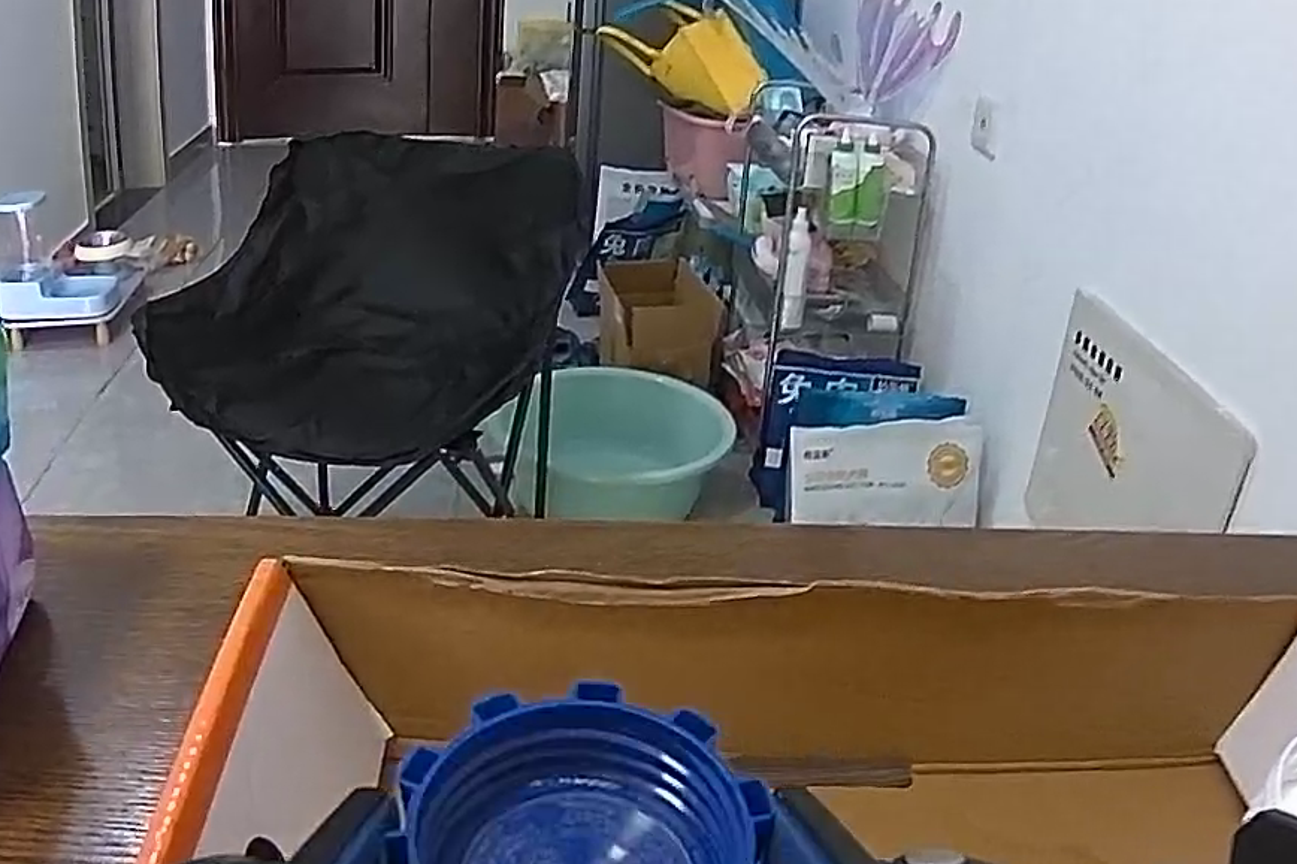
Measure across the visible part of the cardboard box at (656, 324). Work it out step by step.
Physical size ≈ 23.4 cm
Edge pixels: (601, 324), (722, 324)
Size in the image = 722 - 601 = 121 px
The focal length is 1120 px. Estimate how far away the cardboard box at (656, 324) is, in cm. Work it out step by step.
Depth = focal length × physical size / size in the image = 1120 × 23.4 / 121 = 216.6 cm
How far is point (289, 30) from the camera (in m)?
4.03
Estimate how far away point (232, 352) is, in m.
1.40
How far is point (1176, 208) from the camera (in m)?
1.09
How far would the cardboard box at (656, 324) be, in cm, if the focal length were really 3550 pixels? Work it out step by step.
Depth = focal length × physical size / size in the image = 3550 × 23.4 / 121 = 686.5 cm
